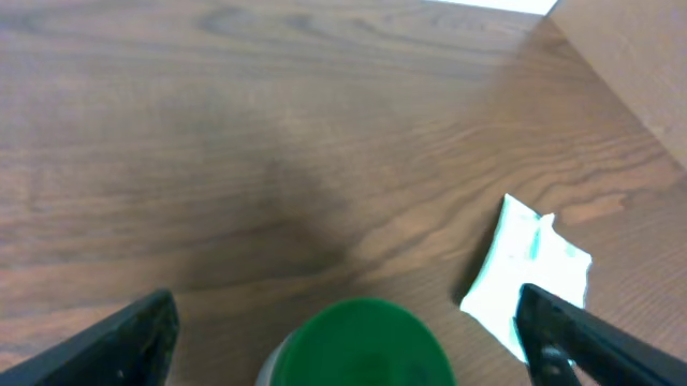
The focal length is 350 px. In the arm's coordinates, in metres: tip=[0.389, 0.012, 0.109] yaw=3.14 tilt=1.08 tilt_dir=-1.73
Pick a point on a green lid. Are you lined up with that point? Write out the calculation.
Green lid: pixel (363, 344)
Where the gripper would land if lowered straight down: (313, 345)
Error right in the image: about 0.019 m
Error up in the image: about 0.002 m
Image right, in the arm's axes = (cos(yaw), sin(yaw)) = (cos(3.14), sin(3.14)) = (-1.000, 0.002)
Image up, in the arm's axes = (-sin(yaw), cos(yaw)) = (-0.002, -1.000)
Move = error right * image right + error up * image up = 0.019 * (-1.000, 0.002) + 0.002 * (-0.002, -1.000) = (-0.019, -0.002) m
Goal = tip + move = (0.389, 0.012) + (-0.019, -0.002) = (0.370, 0.010) m
Length of the move = sqrt((-0.019)^2 + (-0.002)^2) = 0.019 m
Lined up (within 0.02 m)? 0.019 < 0.02, so yes
